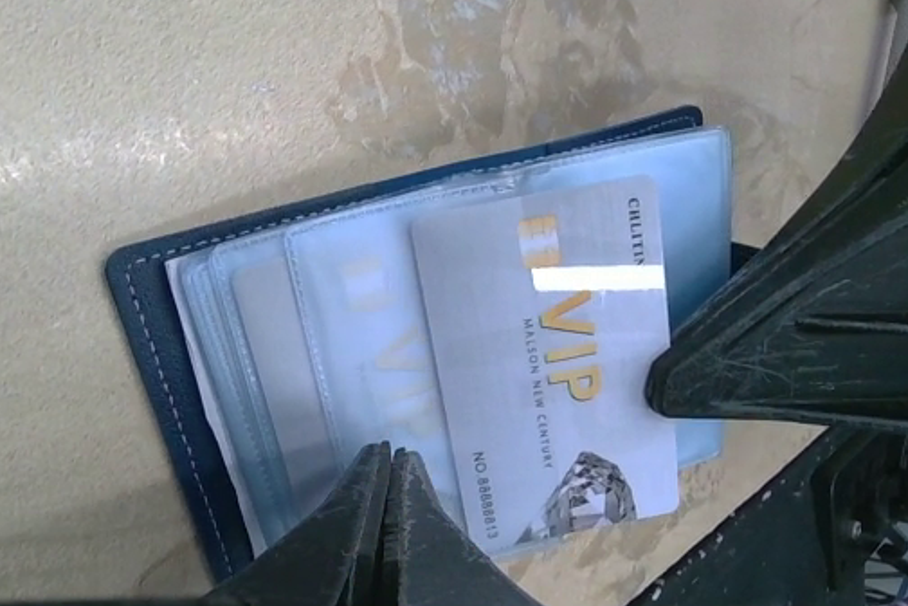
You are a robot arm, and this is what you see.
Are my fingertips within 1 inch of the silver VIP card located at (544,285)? no
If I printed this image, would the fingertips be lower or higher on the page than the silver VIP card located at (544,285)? lower
